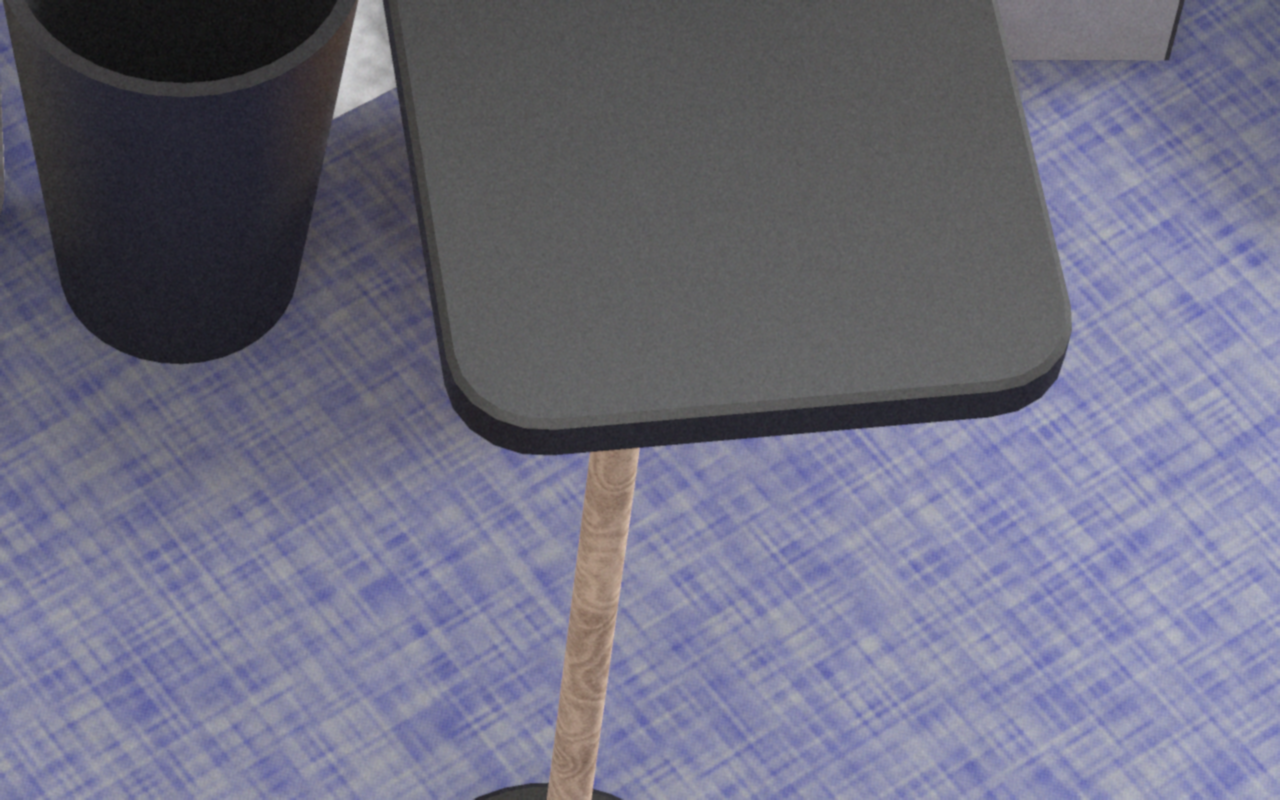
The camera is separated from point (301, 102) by 940 mm.
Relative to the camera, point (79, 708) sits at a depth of 962 mm.
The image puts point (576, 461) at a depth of 1001 mm.
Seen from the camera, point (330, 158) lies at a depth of 1037 mm.
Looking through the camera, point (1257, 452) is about 1014 mm away.
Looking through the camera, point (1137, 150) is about 1053 mm away.
